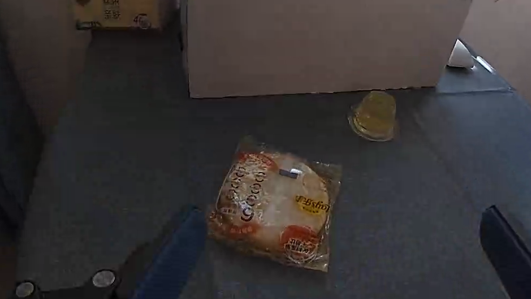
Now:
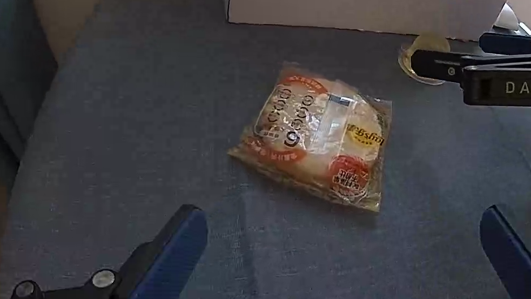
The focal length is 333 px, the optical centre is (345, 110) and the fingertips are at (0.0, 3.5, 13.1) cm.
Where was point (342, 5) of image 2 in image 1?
[293, 74]
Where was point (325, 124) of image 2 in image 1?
[276, 198]
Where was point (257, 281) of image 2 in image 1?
out of view
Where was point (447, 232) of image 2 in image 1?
[393, 283]
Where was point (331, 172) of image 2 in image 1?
[283, 241]
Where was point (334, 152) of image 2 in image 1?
[284, 223]
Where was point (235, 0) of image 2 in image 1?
[194, 79]
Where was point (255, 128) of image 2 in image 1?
[216, 206]
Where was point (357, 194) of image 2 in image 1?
[307, 258]
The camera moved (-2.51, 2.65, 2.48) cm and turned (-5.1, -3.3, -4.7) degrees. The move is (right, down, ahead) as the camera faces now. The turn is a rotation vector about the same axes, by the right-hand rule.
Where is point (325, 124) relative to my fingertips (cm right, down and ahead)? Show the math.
Same point in image 1: (276, 198)
Lens distortion: too large to triangulate
Estimated depth ≈ 18.8 cm
Right of the camera = (x - centre x) × depth / focal length = (325 - 345) × 18.8 / 333 = -1.1 cm
Down from the camera = (y - centre y) × depth / focal length = (124 - 110) × 18.8 / 333 = 0.8 cm
Offset = (right, down, depth) - fingertips = (-1.1, 0.8, 18.8) - (0.0, 3.5, 13.1) = (-1.1, -2.7, 5.7) cm
If I closed now, would that point be between the fingertips? no
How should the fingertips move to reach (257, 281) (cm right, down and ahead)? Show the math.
Same point in image 1: out of view, so can't triangulate
Estimated depth ≈ 13.3 cm
Right of the camera ≈ -4.0 cm
Down from the camera ≈ 7.7 cm
Offset = (right, down, depth) - fingertips = (-4.0, 7.7, 13.3) - (0.0, 3.5, 13.1) = (-4.0, 4.2, 0.2) cm
If I closed now, would that point be between the fingertips? no
